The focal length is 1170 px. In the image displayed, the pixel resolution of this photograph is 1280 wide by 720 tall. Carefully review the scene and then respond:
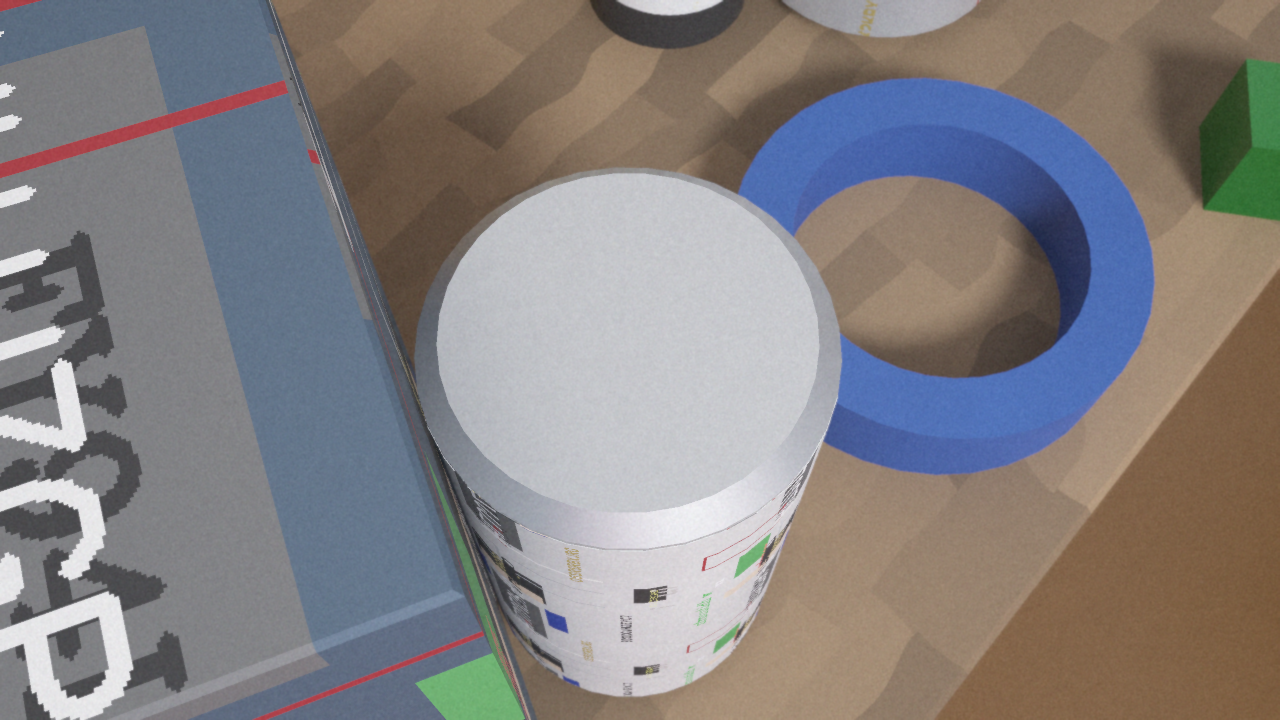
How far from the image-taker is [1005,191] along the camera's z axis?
329 millimetres

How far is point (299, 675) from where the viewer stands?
4.23 inches

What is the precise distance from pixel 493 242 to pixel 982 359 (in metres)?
0.17

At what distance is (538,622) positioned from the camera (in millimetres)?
227

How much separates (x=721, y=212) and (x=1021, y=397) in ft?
0.41

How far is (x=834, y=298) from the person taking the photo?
0.32 metres

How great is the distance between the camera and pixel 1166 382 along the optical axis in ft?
1.02

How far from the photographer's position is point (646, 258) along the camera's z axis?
18.4 centimetres

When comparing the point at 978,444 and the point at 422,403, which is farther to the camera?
the point at 978,444

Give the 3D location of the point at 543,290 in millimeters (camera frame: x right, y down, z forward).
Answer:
(-15, -11, 181)

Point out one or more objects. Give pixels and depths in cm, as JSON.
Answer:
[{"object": "can", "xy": [628, 415], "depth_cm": 17.2}]

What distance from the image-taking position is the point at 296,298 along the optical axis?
11.8cm

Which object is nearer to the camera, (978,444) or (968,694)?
(978,444)

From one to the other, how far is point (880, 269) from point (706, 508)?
174 mm

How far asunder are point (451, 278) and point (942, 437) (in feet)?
0.47

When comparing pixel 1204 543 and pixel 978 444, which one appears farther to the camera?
pixel 1204 543

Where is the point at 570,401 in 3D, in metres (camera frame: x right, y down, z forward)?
(-0.010, 0.006, 0.173)

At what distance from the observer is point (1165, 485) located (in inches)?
40.18
